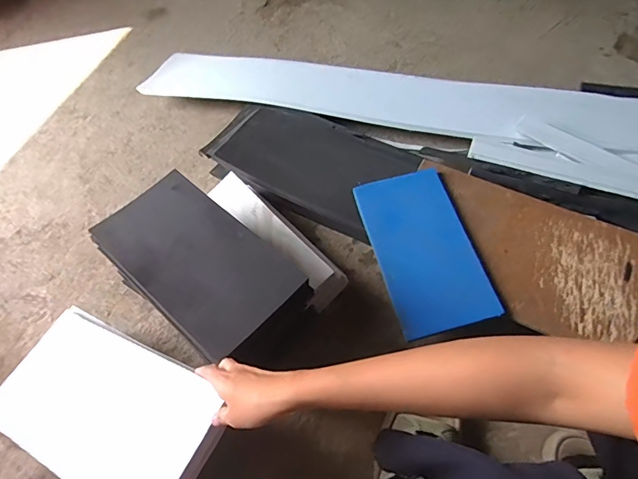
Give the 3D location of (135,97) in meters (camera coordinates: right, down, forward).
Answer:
(-0.434, -0.335, 1.043)

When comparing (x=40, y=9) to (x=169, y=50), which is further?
(x=40, y=9)

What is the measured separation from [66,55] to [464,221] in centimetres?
109.9

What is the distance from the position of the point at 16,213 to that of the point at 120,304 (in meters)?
0.327

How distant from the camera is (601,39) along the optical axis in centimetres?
110.9

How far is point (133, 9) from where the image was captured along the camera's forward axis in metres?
1.212

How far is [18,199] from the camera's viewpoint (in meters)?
0.905

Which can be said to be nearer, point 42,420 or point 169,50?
point 42,420

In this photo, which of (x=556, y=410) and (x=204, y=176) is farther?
(x=204, y=176)

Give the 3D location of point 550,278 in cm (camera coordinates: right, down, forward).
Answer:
(35.9, 6.0, 68.5)

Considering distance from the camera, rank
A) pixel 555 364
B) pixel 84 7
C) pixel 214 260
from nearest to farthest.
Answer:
pixel 555 364, pixel 214 260, pixel 84 7

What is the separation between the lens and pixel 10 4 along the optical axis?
1.344 meters

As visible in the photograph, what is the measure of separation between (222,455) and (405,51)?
0.974 m

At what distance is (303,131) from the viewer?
33.92 inches

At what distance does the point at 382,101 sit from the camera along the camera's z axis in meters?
1.059

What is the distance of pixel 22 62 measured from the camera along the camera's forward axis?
1.186 meters

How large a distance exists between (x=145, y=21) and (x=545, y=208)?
1.081 meters

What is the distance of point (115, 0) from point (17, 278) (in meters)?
0.883

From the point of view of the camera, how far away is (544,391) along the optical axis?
0.975 feet

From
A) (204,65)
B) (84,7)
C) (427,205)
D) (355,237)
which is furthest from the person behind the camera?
(84,7)

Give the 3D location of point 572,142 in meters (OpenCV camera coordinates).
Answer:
(0.467, -0.179, 0.812)

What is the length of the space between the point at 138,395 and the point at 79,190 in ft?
1.829

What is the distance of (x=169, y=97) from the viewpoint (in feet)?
3.315
